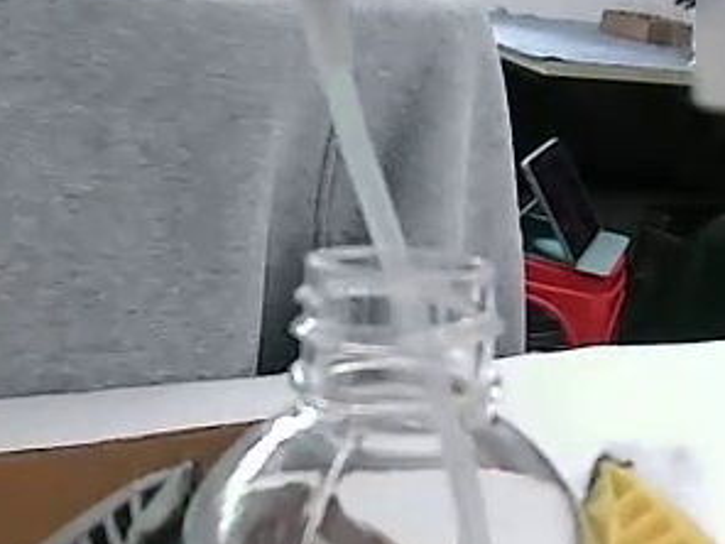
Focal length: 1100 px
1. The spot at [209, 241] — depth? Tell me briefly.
The distance from the camera to the spot at [209, 241] is 549 millimeters.
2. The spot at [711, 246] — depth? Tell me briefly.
The distance from the camera to the spot at [711, 246] is 2015 millimeters.
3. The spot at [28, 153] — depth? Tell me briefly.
The distance from the camera to the spot at [28, 153] is 495 millimeters.
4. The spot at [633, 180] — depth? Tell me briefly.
The distance from the camera to the spot at [633, 180] is 2429 millimeters.
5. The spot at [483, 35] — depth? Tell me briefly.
The distance from the camera to the spot at [483, 35] is 615 millimeters.
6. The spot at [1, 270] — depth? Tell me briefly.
The distance from the camera to the spot at [1, 270] is 511 millimeters.
